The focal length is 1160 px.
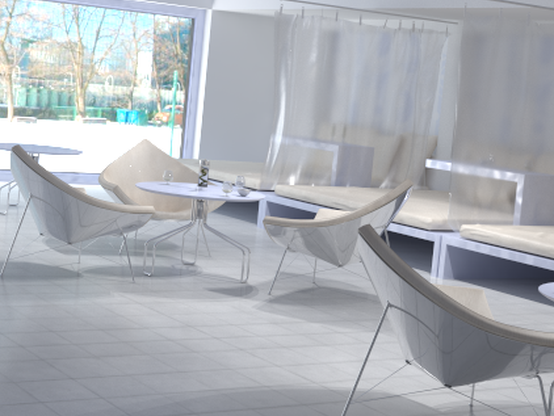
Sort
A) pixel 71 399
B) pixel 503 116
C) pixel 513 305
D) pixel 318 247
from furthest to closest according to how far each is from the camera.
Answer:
pixel 503 116 > pixel 513 305 > pixel 318 247 > pixel 71 399

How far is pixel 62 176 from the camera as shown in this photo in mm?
12115

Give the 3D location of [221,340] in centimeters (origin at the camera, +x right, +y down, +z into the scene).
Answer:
(-27, 63, 558)

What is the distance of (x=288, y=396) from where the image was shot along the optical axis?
4706mm

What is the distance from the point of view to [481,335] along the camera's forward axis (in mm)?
4052

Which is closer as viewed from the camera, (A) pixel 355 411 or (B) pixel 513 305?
(A) pixel 355 411

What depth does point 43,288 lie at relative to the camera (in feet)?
21.0

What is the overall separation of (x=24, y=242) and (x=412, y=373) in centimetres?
354

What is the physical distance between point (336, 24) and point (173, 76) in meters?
4.72

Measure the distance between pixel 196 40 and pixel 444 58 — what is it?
2.90 meters

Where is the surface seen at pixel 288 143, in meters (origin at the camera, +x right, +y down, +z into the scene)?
(0.09, -0.56, 10.11)

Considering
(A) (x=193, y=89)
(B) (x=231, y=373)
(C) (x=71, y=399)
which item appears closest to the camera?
(C) (x=71, y=399)

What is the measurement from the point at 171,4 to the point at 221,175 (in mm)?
2717

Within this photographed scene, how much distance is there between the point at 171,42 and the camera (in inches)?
570

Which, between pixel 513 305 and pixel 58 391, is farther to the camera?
pixel 513 305

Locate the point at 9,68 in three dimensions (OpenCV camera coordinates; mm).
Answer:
(-3109, -1617, 13320)

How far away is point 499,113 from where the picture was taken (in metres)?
8.40

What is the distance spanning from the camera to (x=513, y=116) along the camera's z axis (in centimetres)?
847

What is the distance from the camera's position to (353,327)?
623cm

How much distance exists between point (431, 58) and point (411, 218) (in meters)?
2.87

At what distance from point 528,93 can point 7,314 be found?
4457 millimetres

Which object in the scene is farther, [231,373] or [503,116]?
[503,116]

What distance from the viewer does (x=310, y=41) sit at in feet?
33.0
